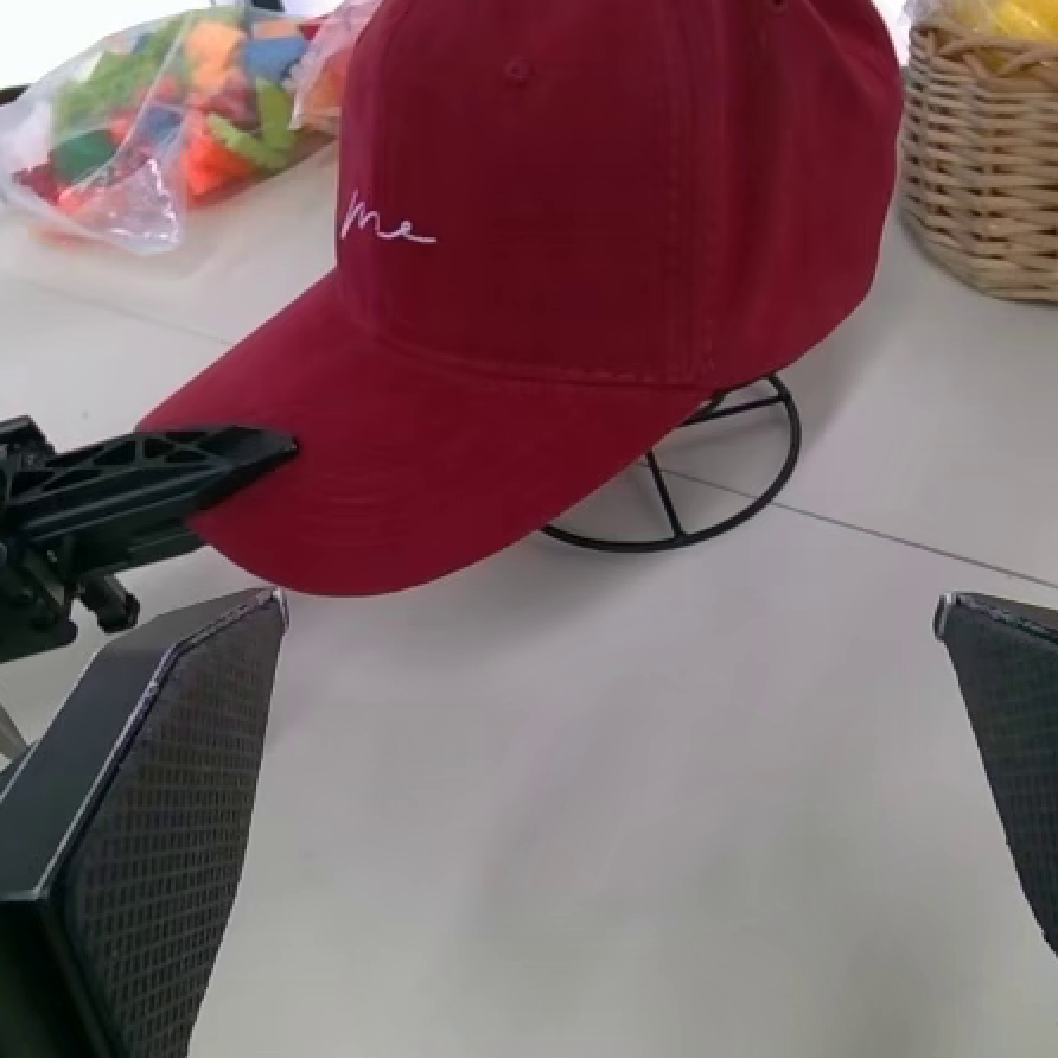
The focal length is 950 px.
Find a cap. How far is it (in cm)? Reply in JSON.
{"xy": [613, 202], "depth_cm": 25.6}
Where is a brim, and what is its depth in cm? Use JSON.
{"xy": [432, 463], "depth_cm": 26.9}
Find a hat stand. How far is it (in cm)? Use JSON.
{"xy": [582, 542], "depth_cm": 35.9}
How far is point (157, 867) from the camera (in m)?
0.07
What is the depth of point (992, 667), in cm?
9.2
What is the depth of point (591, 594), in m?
0.34
